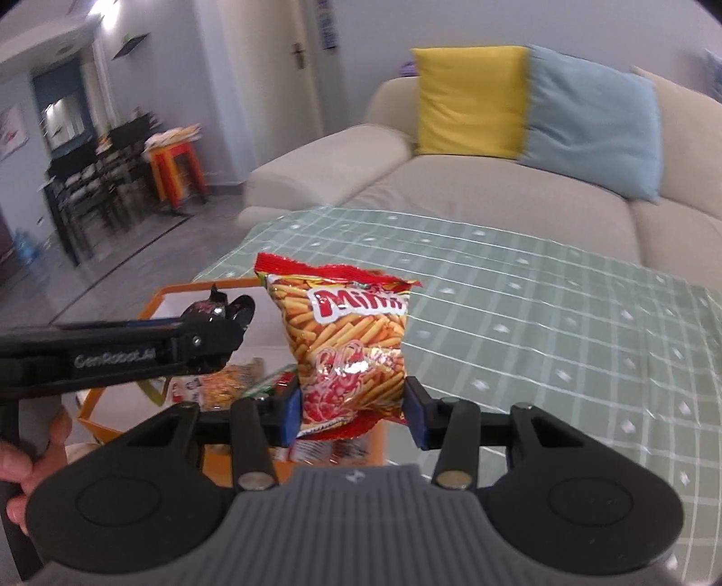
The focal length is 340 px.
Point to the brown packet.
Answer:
[216, 309]

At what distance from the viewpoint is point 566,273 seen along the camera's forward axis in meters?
0.482

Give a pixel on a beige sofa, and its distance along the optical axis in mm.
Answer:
[451, 189], 756 mm

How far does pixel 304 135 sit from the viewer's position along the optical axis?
263.7cm

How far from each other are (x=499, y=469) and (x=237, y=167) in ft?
7.906

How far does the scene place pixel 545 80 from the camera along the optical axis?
2.293ft

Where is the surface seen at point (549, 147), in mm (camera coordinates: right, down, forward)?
(542, -440, 768)

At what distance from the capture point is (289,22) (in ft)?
6.623

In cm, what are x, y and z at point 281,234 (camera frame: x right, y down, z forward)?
(-16.3, -14.8, 70.4)

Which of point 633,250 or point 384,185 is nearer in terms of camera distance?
point 633,250

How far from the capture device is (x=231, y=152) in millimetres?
2077

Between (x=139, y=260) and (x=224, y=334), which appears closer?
(x=224, y=334)

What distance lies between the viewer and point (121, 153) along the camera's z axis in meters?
2.167

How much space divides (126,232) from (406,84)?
7.887 ft

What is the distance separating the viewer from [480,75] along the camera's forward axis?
2.710 ft

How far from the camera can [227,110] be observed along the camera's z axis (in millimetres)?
1910

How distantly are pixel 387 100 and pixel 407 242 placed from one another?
873 mm

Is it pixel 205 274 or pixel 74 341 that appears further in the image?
pixel 205 274

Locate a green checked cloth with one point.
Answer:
[541, 316]

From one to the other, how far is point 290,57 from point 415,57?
1.907 meters
